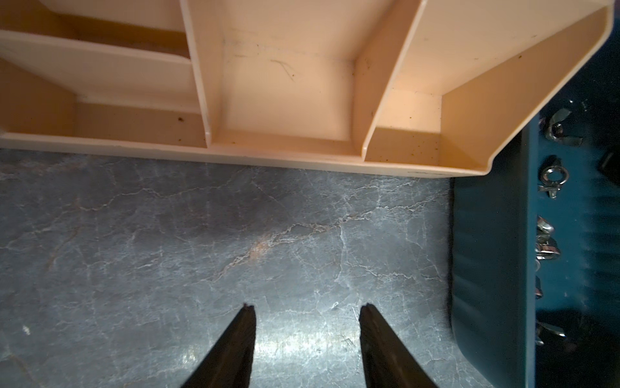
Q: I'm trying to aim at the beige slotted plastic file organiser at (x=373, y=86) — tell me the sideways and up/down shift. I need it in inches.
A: Right: 1.3 in; up: 3.3 in.
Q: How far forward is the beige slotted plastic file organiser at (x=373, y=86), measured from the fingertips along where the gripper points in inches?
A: 2.2 in.
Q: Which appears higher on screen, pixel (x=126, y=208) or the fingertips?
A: Pixel (x=126, y=208).
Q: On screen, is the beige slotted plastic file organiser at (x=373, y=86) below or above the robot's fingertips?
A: Above.
